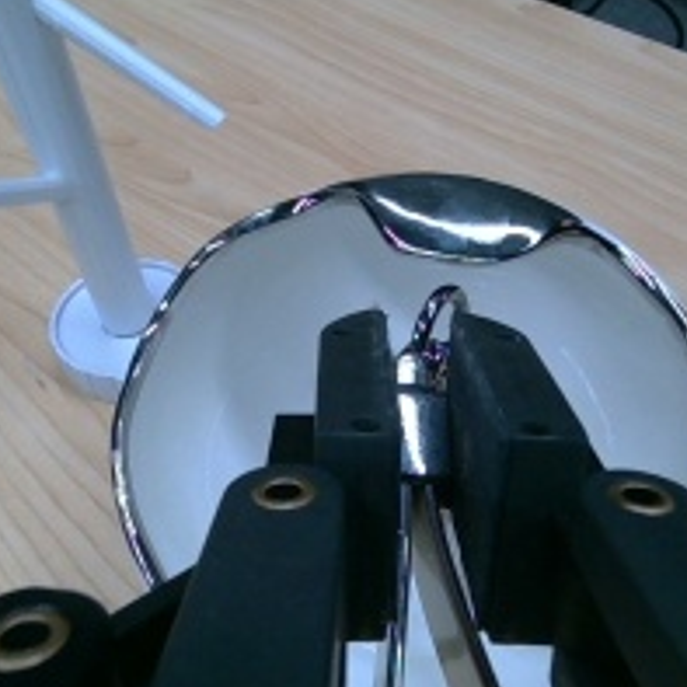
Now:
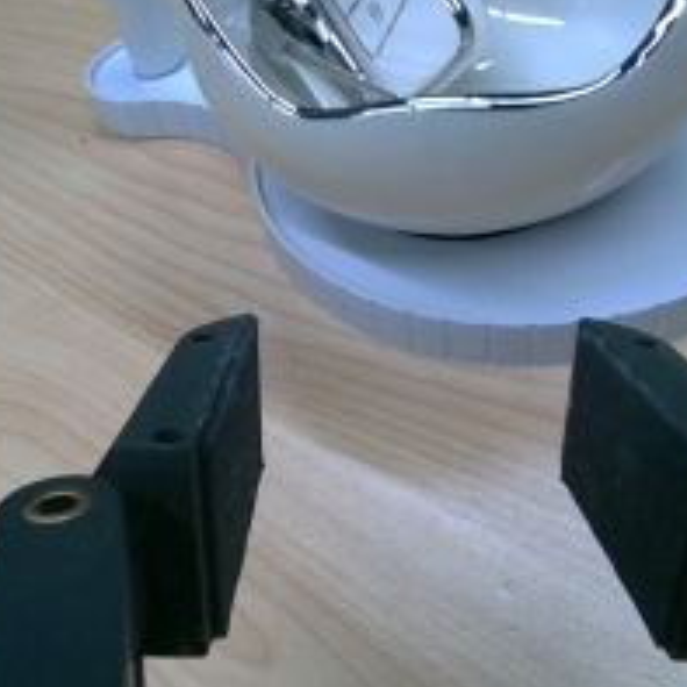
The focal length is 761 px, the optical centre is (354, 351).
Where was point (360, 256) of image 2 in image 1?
hidden
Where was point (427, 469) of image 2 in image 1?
out of view
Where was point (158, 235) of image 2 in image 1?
[93, 545]
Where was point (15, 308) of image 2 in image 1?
out of view
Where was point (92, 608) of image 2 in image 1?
on the gripper
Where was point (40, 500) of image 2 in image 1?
on the gripper
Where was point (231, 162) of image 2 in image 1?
hidden
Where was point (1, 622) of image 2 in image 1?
on the gripper
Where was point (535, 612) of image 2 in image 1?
out of view
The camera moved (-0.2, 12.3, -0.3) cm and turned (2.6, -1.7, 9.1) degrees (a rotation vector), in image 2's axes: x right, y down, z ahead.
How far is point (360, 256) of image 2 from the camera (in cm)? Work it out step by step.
In image 1: hidden, so can't triangulate
Depth ≈ 20.5 cm
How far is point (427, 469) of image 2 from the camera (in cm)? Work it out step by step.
In image 1: out of view, so can't triangulate
Depth ≈ 17.6 cm
